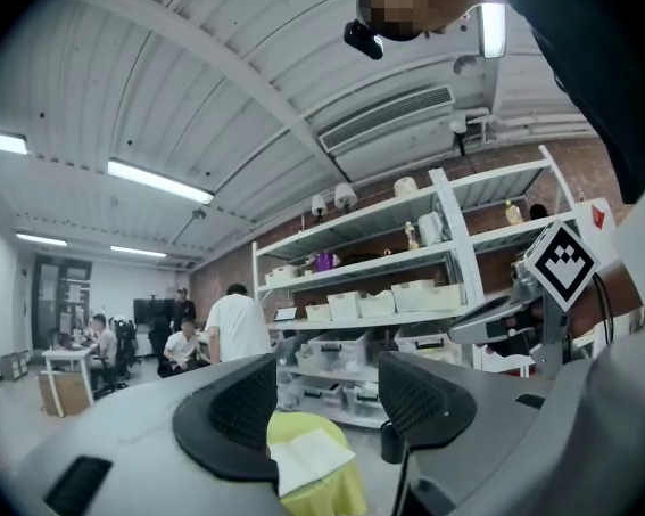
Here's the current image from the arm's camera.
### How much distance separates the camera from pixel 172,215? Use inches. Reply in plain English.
Along the camera's viewing axis, pixel 172,215 is 98.4 inches out.

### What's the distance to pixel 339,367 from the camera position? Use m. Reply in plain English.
Looking through the camera, pixel 339,367 is about 1.197 meters away.

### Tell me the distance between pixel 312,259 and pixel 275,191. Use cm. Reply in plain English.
The distance from pixel 312,259 to pixel 275,191 is 151.5 centimeters.

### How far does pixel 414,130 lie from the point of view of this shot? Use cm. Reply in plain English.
Pixel 414,130 has a depth from the camera of 131.1 centimeters.

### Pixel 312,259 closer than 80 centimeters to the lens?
no

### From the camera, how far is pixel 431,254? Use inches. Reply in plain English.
From the viewpoint of this photo, pixel 431,254 is 43.0 inches away.

